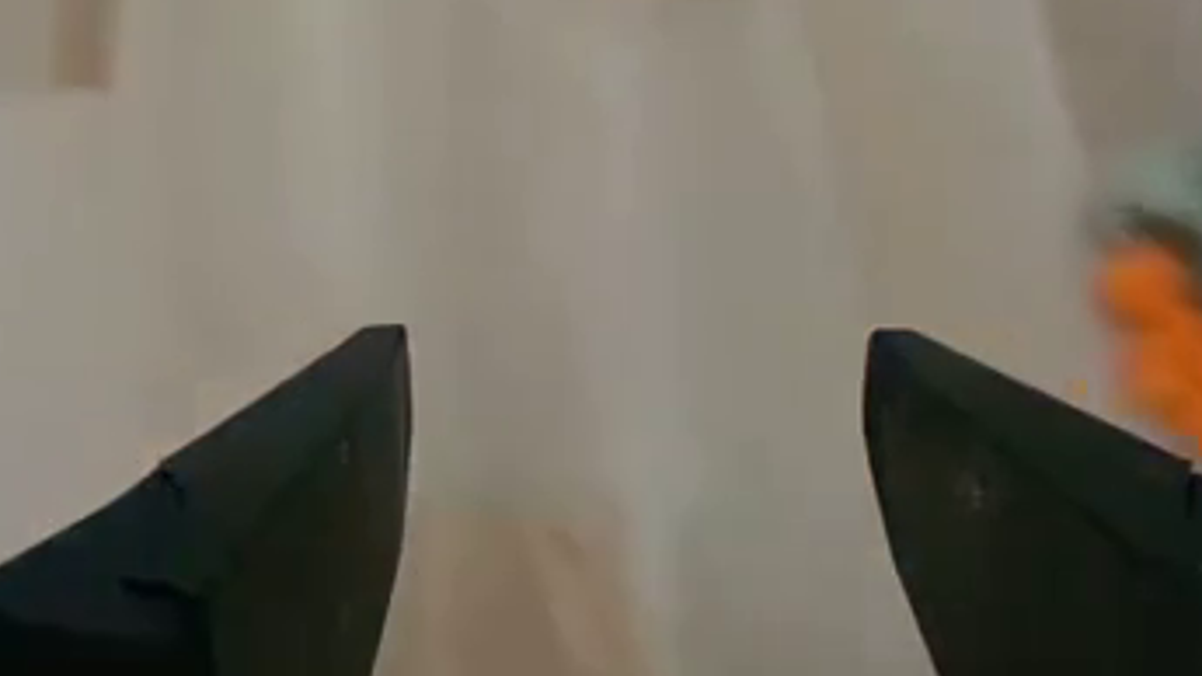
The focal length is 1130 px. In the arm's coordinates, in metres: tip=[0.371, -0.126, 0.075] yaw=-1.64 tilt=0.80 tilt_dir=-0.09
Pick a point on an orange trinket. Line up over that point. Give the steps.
Orange trinket: at (1182, 353)
Going straight down, the gripper lands at: (597, 514)
Error right in the image: about 0.095 m
Error up in the image: about 0.023 m
Image right, in the arm's axes = (cos(yaw), sin(yaw)) = (cos(-1.64), sin(-1.64)) = (-0.069, -0.998)
Image up, in the arm's axes = (-sin(yaw), cos(yaw)) = (0.998, -0.069)
Move = error right * image right + error up * image up = 0.095 * (-0.069, -0.998) + 0.023 * (0.998, -0.069) = (0.016, -0.096) m
New position = tip + move = (0.371, -0.126) + (0.016, -0.096) = (0.387, -0.222) m
Distance to move = sqrt(0.016^2 + (-0.096)^2) = 0.097 m
Lined up already (within 0.02 m)? 0.097 >= 0.02, so no
